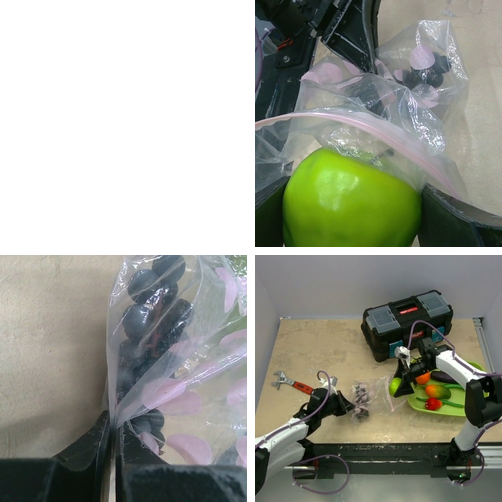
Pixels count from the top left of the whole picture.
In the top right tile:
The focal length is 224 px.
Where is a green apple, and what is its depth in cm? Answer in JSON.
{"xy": [350, 200], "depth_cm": 9.8}
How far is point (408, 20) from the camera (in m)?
0.38
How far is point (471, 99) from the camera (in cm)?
28.1
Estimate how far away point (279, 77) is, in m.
0.46
